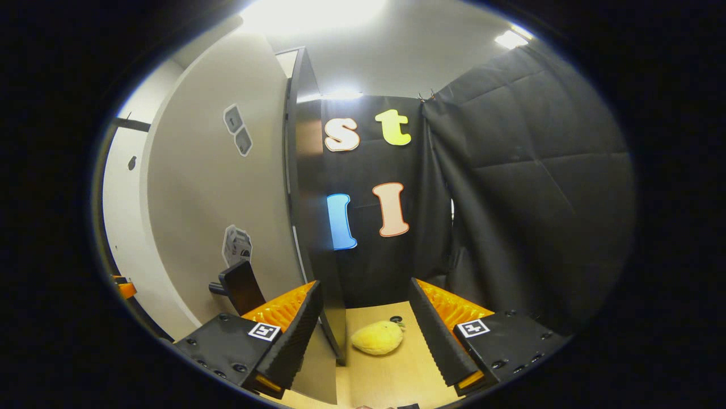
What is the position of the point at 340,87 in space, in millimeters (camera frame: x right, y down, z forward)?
(-159, -911, 940)

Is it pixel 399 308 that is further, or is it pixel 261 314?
pixel 399 308

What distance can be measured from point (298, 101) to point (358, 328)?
920 mm

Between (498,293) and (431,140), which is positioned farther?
(431,140)

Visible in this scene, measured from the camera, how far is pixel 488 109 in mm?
547

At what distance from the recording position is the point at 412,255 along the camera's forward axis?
98.8 cm

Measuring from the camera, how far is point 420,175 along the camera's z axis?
3.333 ft

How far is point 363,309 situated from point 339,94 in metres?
1.415

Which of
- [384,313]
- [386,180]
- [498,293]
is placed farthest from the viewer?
[386,180]

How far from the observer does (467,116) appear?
0.681 metres

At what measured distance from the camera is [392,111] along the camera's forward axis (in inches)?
39.11

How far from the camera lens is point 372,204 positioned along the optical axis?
92.7 centimetres

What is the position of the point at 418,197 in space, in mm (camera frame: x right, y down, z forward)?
(311, -71, 1010)

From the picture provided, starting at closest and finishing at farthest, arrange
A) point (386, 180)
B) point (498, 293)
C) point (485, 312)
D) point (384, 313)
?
1. point (485, 312)
2. point (498, 293)
3. point (384, 313)
4. point (386, 180)

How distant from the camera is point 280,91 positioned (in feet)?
0.806

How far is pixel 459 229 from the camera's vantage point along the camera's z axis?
0.876 m

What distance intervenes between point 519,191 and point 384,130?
80.1 cm

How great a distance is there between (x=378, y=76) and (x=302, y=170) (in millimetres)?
1190

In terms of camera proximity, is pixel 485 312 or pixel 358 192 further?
pixel 358 192

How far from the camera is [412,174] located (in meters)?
1.002

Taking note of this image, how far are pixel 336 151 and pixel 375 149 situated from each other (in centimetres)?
21.3

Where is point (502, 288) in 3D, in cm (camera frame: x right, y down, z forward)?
(57.1, 37.2, 51.8)

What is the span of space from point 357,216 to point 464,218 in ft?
1.765
